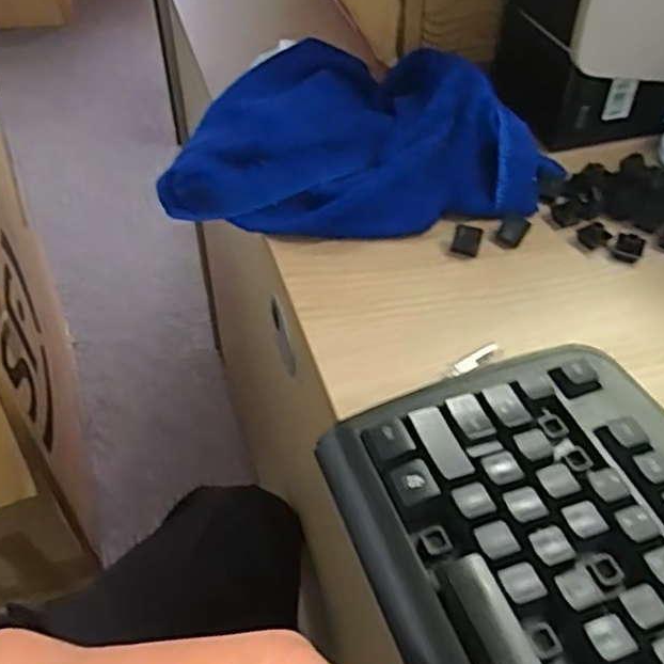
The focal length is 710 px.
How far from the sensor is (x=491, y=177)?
1.457ft

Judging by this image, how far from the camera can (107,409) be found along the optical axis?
127.4 centimetres

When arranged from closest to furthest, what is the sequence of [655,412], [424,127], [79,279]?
[655,412], [424,127], [79,279]

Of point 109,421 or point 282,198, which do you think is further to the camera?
point 109,421

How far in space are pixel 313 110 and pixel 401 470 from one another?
0.272 meters

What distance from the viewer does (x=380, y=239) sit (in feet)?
1.462

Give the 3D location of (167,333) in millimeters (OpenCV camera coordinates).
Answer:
(-323, 3, 1396)

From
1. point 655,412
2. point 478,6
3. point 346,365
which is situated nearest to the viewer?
point 655,412

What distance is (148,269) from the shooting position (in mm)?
1506

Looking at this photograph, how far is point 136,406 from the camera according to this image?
4.232ft

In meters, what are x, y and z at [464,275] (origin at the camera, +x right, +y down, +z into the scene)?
(0.080, -0.034, 0.425)

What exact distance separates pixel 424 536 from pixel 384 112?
29.7 centimetres

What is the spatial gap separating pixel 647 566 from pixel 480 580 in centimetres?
6.7

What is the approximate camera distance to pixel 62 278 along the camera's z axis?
151.6cm

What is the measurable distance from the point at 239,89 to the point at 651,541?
0.388 m

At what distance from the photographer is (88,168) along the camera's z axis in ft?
6.049

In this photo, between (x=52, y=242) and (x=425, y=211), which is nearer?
(x=425, y=211)

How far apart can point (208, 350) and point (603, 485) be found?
3.641 feet

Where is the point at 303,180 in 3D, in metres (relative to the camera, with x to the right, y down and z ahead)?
(-0.018, -0.097, 0.453)

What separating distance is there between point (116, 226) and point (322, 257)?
49.93 inches

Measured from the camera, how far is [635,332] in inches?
15.55

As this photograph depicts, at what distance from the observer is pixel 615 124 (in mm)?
514

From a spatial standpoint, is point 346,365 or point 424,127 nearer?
point 346,365
